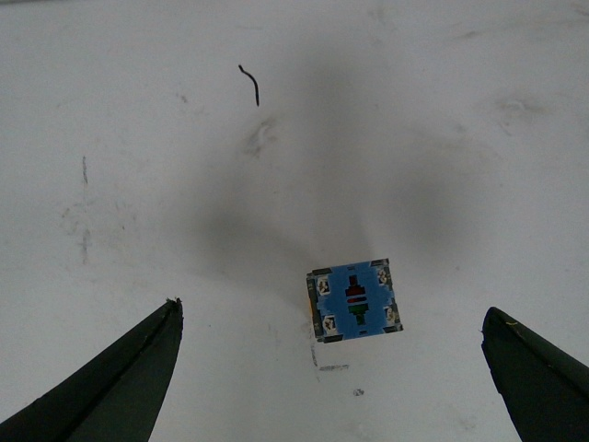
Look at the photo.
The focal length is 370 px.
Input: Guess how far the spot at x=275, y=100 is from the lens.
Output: 25.0 cm.
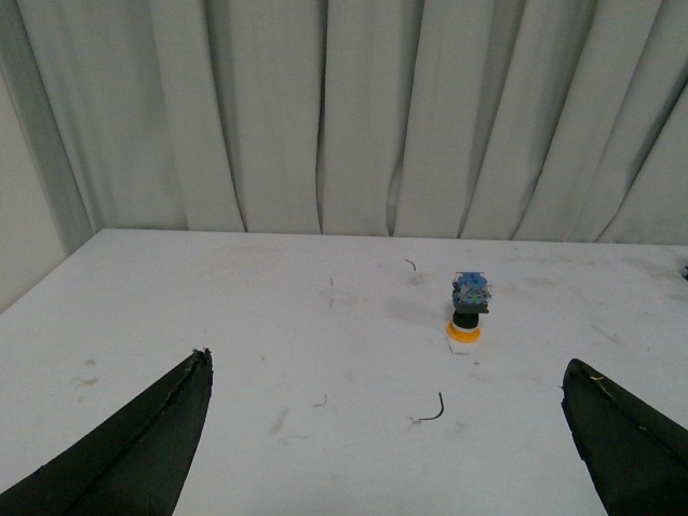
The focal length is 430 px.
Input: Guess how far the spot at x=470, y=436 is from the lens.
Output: 38.8 cm.
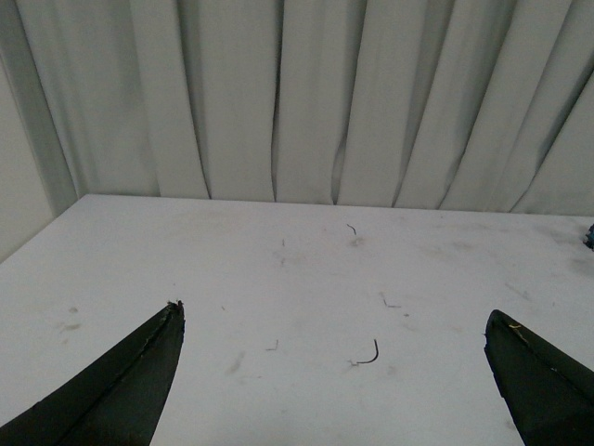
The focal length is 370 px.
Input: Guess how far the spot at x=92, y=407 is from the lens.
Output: 6.3 cm.
